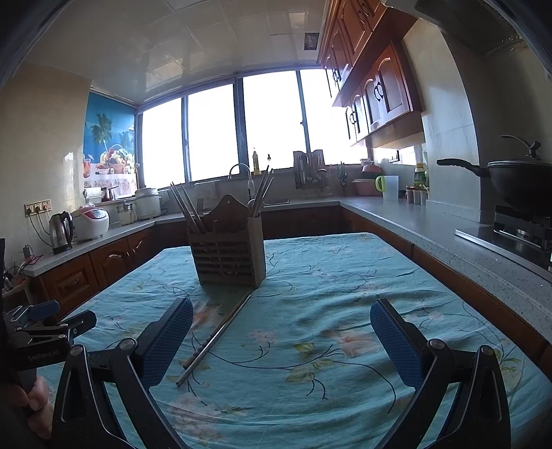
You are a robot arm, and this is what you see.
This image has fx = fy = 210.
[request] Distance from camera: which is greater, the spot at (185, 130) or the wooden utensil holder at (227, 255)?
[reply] the spot at (185, 130)
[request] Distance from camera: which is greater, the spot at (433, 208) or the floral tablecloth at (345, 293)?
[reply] the spot at (433, 208)
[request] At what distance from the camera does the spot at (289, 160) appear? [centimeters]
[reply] approx. 201.4 cm
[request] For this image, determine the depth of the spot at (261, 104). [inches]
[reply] approx. 75.5 in
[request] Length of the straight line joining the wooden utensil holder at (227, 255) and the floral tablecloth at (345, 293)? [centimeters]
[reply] approx. 23.1 cm
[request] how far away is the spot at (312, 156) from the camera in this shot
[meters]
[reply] approx. 1.701 m
